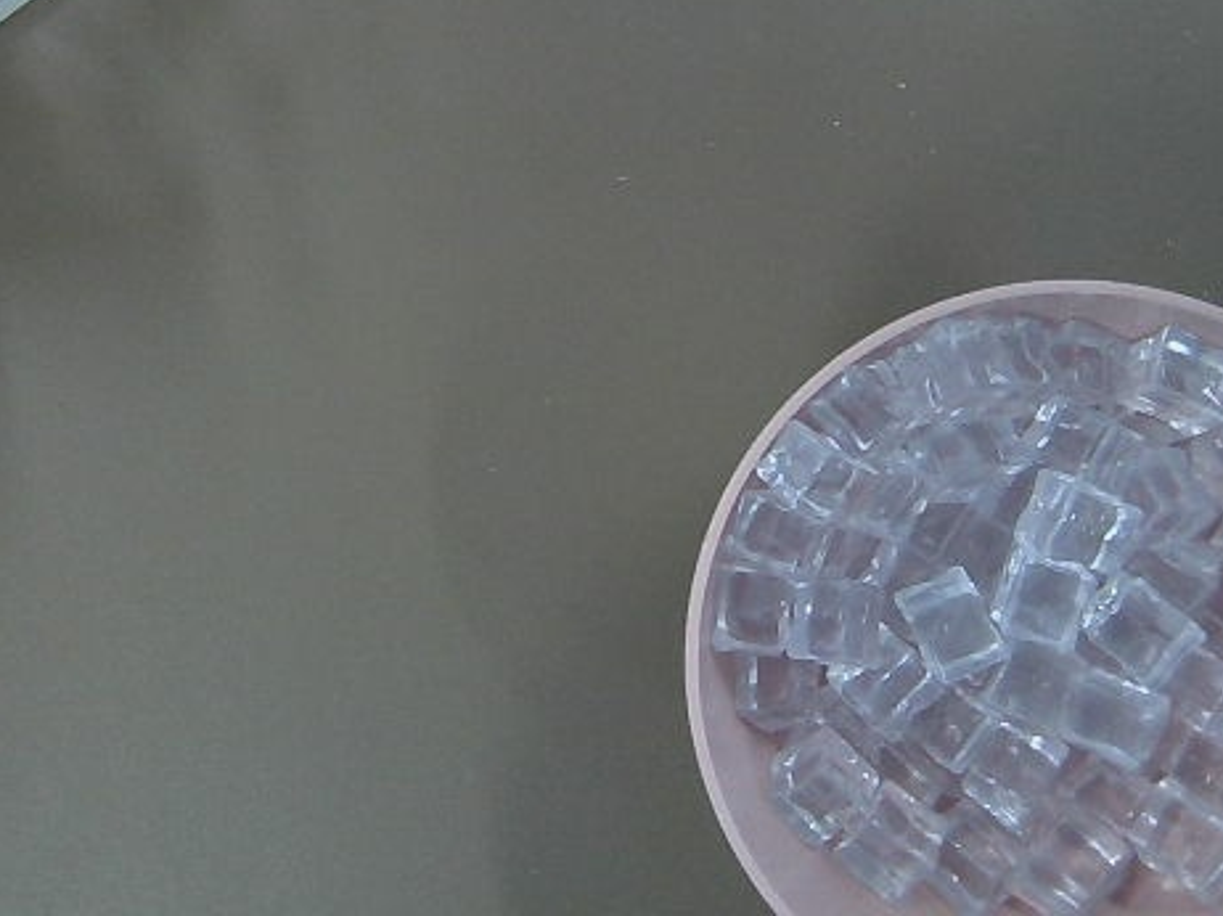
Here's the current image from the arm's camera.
[INFO] the glassy ice cube at column 1070, row 520 grip opening: 22 millimeters
[INFO] depth of the glassy ice cube at column 1070, row 520: 347 millimeters
[INFO] the glassy ice cube at column 1070, row 520 major axis length: 32 millimeters
